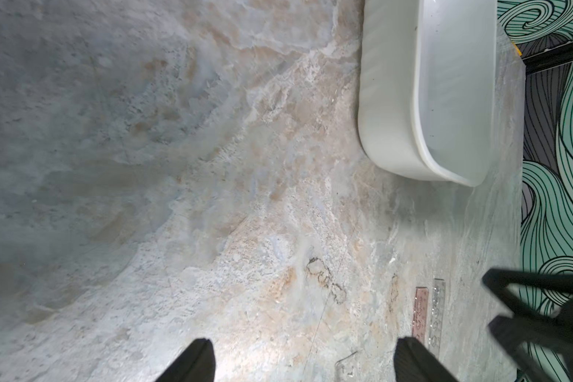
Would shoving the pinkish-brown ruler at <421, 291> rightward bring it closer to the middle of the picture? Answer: no
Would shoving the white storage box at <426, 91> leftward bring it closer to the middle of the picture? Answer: yes
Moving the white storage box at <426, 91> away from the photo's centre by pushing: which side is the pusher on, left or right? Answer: left
